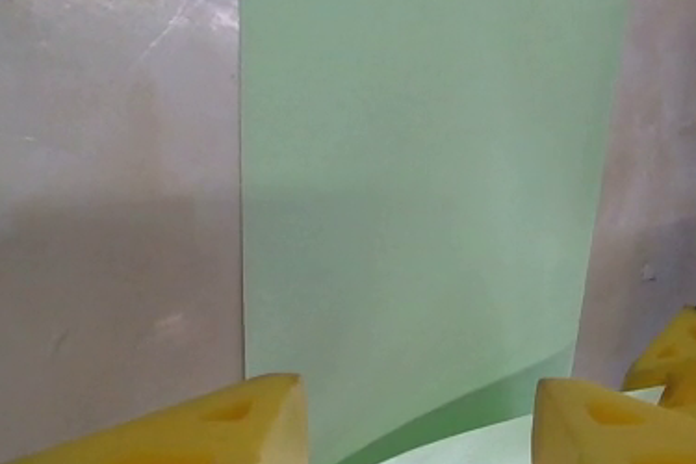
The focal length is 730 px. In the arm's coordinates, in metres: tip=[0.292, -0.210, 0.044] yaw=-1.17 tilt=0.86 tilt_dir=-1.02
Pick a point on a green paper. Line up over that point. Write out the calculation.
Green paper: at (433, 36)
Spot straight below the gripper: (271, 321)
Gap right in the image ≈ 0.035 m
Gap up in the image ≈ 0.039 m
Image right, in the arm's axes = (cos(yaw), sin(yaw)) = (cos(-1.17), sin(-1.17)) = (0.390, -0.921)
Image up, in the arm's axes = (-sin(yaw), cos(yaw)) = (0.921, 0.390)
Move = gap right * image right + gap up * image up = 0.035 * (0.390, -0.921) + 0.039 * (0.921, 0.390) = (0.050, -0.017) m
Goal = tip + move = (0.292, -0.210) + (0.050, -0.017) = (0.342, -0.227) m
Distance to move = sqrt(0.050^2 + (-0.017)^2) = 0.053 m
Lined up before the move (within 0.02 m)? 0.053 >= 0.02, so no
